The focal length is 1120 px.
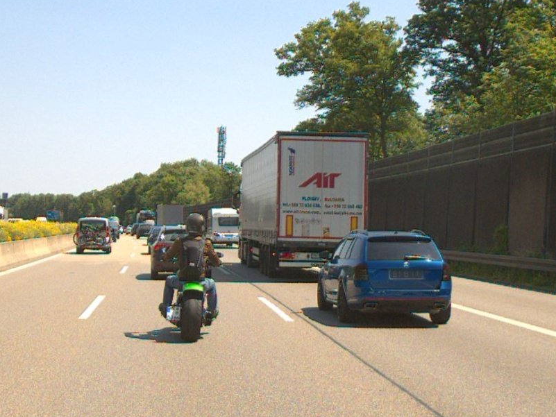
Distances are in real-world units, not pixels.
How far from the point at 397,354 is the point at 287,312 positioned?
6.42m

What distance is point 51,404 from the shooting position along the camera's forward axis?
9605 millimetres

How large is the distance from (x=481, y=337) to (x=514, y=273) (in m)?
18.7

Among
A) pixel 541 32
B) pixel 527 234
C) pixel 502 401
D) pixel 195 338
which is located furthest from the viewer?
pixel 541 32

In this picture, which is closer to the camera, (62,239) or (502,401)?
(502,401)

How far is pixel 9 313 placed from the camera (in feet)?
63.9

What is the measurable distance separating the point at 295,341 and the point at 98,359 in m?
3.20

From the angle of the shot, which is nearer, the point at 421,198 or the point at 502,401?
the point at 502,401

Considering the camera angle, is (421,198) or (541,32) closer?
(421,198)

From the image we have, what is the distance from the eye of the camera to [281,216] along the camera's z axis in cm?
3107

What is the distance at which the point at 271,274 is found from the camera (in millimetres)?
33779

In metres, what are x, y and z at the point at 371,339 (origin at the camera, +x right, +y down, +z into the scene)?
(1.30, 1.74, 15.68)

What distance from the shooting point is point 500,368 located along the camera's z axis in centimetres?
1256

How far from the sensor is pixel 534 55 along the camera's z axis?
239ft

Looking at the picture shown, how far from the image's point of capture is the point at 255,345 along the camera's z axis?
1471 cm

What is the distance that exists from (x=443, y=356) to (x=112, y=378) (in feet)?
14.8

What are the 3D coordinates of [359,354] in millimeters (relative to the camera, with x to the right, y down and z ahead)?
(984, 1701, 13770)

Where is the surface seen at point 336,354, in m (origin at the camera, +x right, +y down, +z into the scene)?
(0.70, 1.69, 13.69)

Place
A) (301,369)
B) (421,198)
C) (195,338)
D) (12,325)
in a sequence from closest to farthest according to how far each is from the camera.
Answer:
(301,369) < (195,338) < (12,325) < (421,198)

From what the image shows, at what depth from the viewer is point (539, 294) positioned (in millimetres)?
26904

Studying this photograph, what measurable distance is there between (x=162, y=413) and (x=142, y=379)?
2.14 m

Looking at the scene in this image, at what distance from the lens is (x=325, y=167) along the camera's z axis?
31.3 metres

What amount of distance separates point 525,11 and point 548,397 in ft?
238
